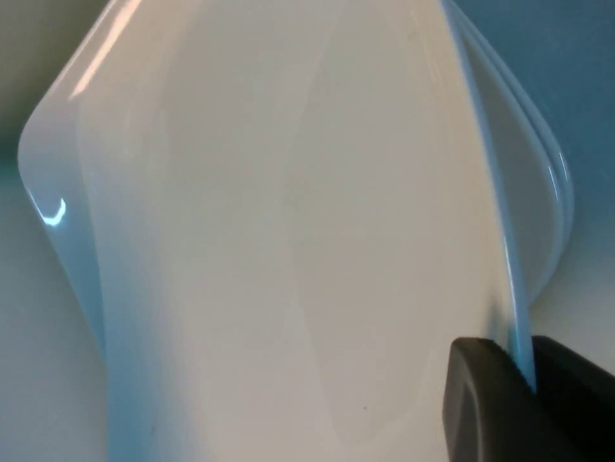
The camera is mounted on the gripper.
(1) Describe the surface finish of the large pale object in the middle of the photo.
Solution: It is smooth and glossy, with no printed pattern.
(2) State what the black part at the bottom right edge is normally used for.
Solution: It is used for gripping and holding objects.
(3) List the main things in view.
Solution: White dishes, black gripper fingers
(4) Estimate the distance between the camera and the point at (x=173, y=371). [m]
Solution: 0.262 m
